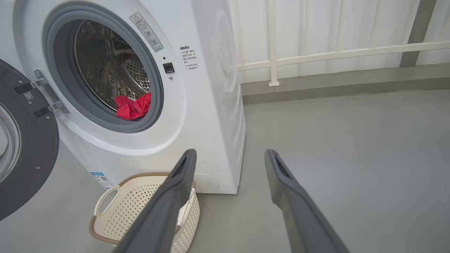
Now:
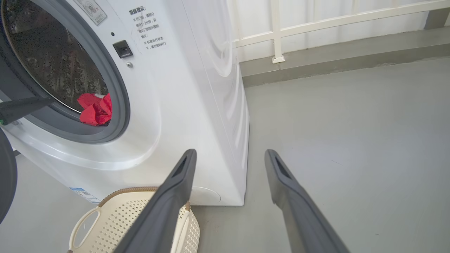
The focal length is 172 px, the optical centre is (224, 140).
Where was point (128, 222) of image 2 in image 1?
[139, 204]
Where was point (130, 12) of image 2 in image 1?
[181, 48]
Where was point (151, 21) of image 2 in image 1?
[192, 54]
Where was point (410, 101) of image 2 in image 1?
[379, 124]
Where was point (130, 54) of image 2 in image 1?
[173, 71]
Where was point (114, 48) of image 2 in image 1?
[163, 66]
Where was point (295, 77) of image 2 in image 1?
[288, 99]
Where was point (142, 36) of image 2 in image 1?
[185, 62]
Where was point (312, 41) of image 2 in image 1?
[304, 71]
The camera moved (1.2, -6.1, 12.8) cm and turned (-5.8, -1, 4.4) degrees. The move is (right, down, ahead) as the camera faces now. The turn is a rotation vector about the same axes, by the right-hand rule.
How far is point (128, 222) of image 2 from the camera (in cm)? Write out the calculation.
Match in image 1: (139, 204)
Lens distortion: small
Without the rotation = (139, 204) rotated by (5.8, 1, -4.4) degrees = (150, 190)
Parallax in y = 190 − 222 = -32 px
Pixels from centre = 190 − 140 = 50 px
Depth = (focal length × move down − pixels from centre × move ahead) ÷ parallax = (172 × (-6.1) − 50 × 12.8) ÷ (-32) = (-1049.2 − 640) ÷ (-32) = -1689.2 ÷ (-32) = 52.8 cm
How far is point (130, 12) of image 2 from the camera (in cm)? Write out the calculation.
Match in image 1: (181, 48)
Lens distortion: too large to triangulate
Depth ≈ 19.1 cm
